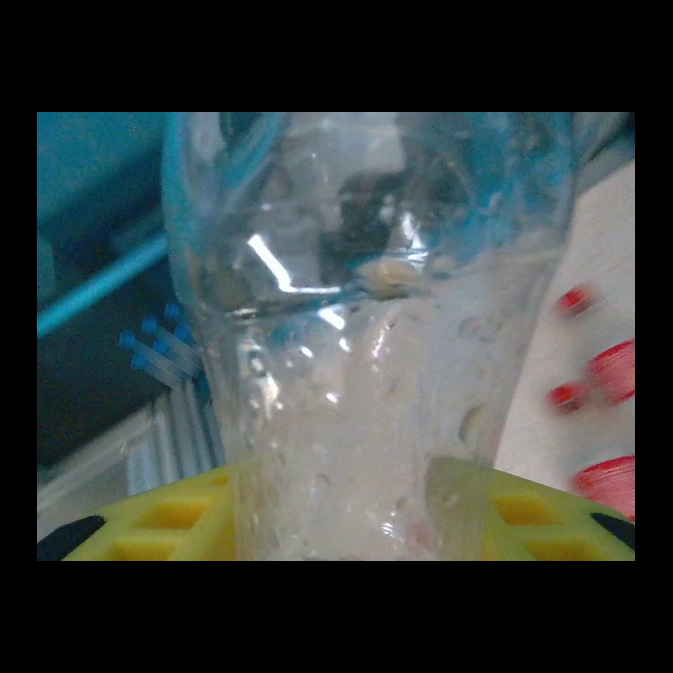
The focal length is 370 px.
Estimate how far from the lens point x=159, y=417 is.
approx. 0.561 meters

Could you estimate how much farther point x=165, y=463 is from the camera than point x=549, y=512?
approx. 0.448 meters

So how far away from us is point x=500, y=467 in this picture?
approx. 0.364 meters

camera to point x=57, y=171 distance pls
approx. 0.324 meters

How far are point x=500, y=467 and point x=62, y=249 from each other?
approx. 0.497 meters

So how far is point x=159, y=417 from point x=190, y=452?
approx. 0.095 meters

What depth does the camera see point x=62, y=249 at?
approx. 0.370 meters

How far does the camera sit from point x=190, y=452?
approx. 0.507 meters

